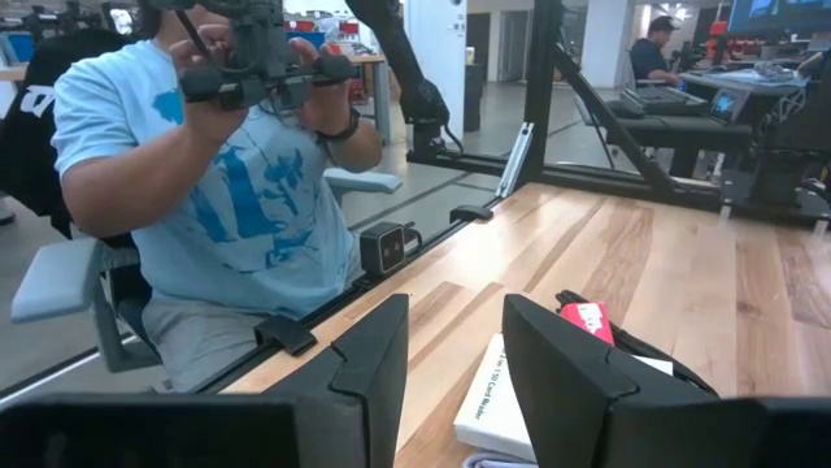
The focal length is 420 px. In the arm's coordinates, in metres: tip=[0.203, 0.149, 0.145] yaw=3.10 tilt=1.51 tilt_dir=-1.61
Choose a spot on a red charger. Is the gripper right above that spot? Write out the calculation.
Red charger: pixel (587, 316)
Where the gripper would land: below the picture
Error right in the picture ≈ 0.126 m
Error up in the picture ≈ 0.182 m
Picture right, in the arm's axes = (cos(yaw), sin(yaw)) = (cos(3.10), sin(3.10)) = (-0.999, 0.042)
Picture up, in the arm's axes = (-sin(yaw), cos(yaw)) = (-0.042, -0.999)
Move = error right · picture right + error up · picture up = 0.126 · (-0.999, 0.042) + 0.182 · (-0.042, -0.999) = (-0.134, -0.177) m
Goal = tip + move = (0.203, 0.149) + (-0.134, -0.177) = (0.069, -0.028) m
Length of the move = √((-0.134)² + (-0.177)²) = 0.222 m
Lined up (within 0.02 m)? 0.222 ≥ 0.02, so no
